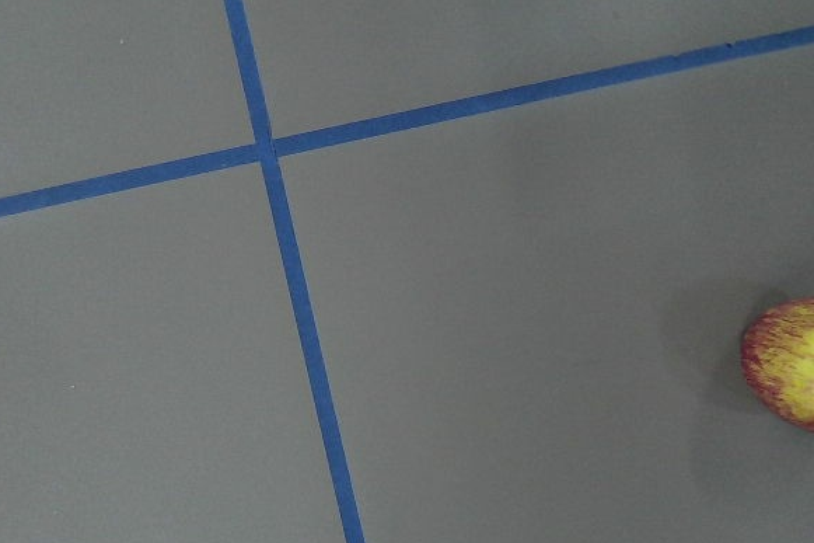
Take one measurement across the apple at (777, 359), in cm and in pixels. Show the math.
Real size ≈ 5.5 cm
Opposite edges: (777, 306), (777, 413)
Apparent size = 413 - 306 = 107 px
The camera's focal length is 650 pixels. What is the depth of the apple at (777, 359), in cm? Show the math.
Depth = focal length * real size / apparent size = 650 * 5.5 / 107 = 33.4 cm
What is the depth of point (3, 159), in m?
0.347
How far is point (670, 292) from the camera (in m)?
0.366
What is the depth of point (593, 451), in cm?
36.7
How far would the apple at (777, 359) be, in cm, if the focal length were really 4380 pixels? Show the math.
Depth = focal length * real size / apparent size = 4380 * 5.5 / 107 = 225.1 cm
